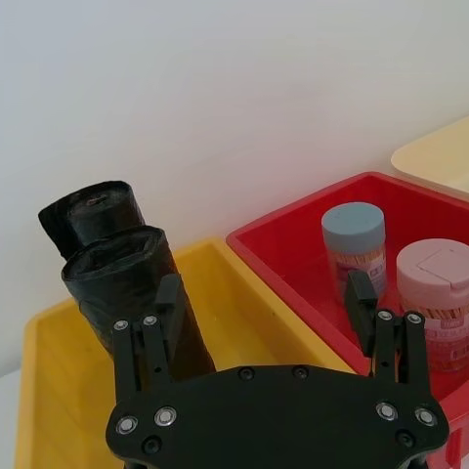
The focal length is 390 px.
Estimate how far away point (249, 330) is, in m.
0.346
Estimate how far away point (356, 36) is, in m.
0.404
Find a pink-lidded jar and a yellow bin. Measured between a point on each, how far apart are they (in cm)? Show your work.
Pink-lidded jar: at (440, 271), depth ≈ 23.0 cm
Yellow bin: at (248, 326), depth ≈ 34.8 cm
Offset across the image ≈ 13.2 cm
Depth offset = 34.8 - 23.0 = 11.8 cm
Straight-line distance = √(offset across the image² + depth offset²) = √(13.2² + 11.8²) = 17.7 cm
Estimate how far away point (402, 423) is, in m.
0.102
